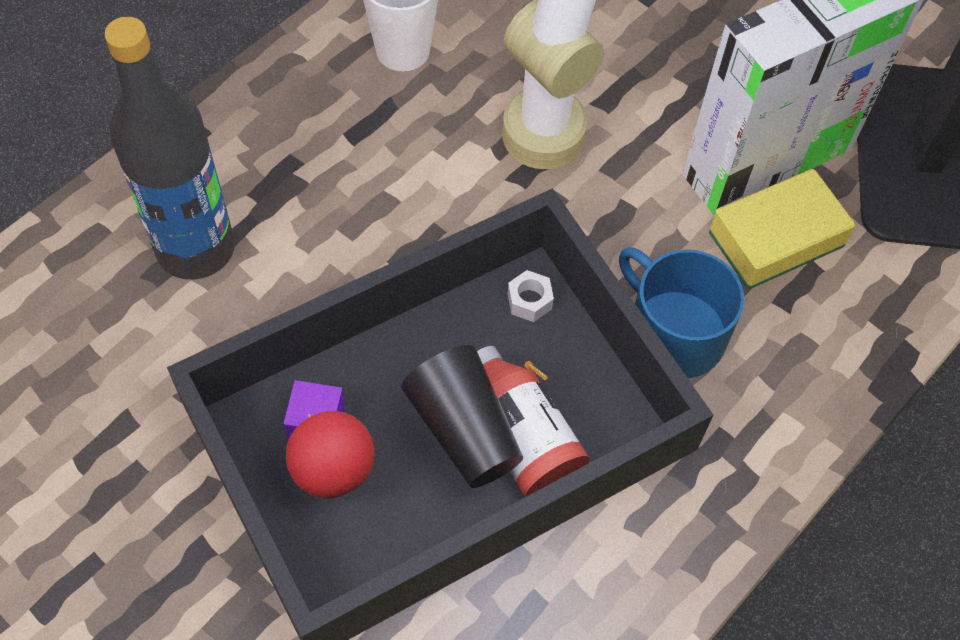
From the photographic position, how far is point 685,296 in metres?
1.19

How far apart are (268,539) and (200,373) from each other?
0.542 ft

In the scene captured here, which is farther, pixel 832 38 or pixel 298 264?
pixel 298 264

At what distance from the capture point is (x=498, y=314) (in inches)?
46.16

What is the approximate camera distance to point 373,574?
105.1cm

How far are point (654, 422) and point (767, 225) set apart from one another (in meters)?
0.22

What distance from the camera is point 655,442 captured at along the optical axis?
103.7 cm

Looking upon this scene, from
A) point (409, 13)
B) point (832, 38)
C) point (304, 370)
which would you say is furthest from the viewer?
point (409, 13)

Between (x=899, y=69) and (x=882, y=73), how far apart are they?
0.17 meters

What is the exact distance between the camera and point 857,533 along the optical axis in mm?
1842

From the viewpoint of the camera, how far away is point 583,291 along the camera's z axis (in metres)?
1.16

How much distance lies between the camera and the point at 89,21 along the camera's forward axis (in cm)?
226.5

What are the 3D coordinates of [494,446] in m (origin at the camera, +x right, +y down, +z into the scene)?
(0.012, 0.101, 1.008)

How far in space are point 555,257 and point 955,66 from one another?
1.346 ft

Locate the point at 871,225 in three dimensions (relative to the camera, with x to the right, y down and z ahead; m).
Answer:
(0.380, -0.092, 1.222)

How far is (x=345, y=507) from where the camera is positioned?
107.8 centimetres

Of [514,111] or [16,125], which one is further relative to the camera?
[16,125]
